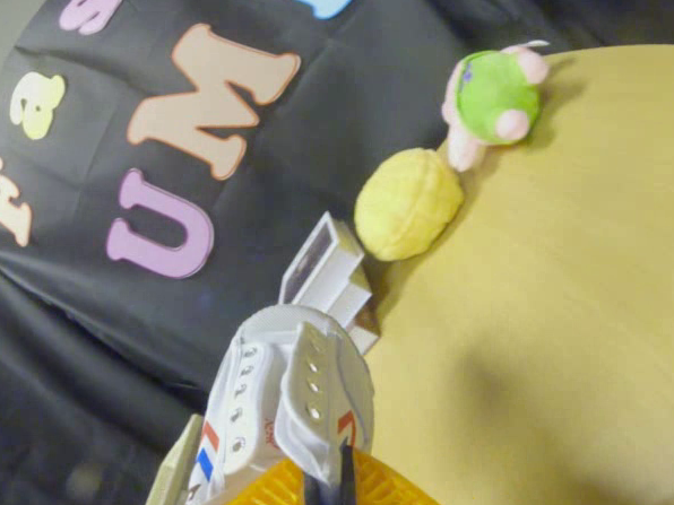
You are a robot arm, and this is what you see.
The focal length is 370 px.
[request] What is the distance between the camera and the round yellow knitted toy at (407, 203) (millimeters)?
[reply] I'd say 447 mm.
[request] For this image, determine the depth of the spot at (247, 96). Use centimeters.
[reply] About 81.6 cm from the camera.
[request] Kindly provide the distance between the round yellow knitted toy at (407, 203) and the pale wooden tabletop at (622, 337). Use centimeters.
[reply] Just about 31.6 cm.
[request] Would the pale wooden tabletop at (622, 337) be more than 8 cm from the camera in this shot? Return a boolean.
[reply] True
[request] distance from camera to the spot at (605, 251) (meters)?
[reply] About 0.219 m.
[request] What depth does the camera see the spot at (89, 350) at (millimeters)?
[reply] Depth: 982 mm.
